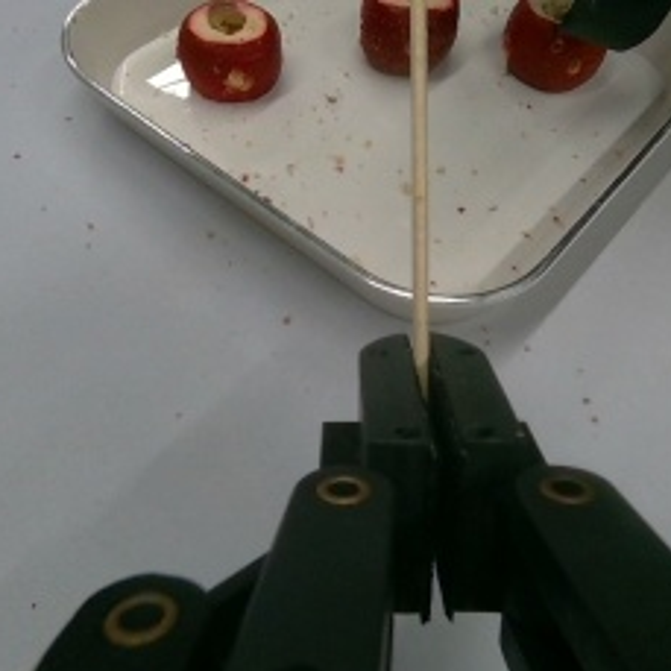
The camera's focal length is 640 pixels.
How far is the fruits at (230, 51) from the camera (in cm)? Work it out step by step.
Physical size ≈ 2.8 cm
Edge pixels: (177, 51), (279, 51)
Apparent size = 279 - 177 = 102 px
Distance from the camera = focal length · physical size / apparent size = 640 · 2.8 / 102 = 17.6 cm
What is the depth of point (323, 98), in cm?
18.6
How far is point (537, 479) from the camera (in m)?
0.07
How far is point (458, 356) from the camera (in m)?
0.09
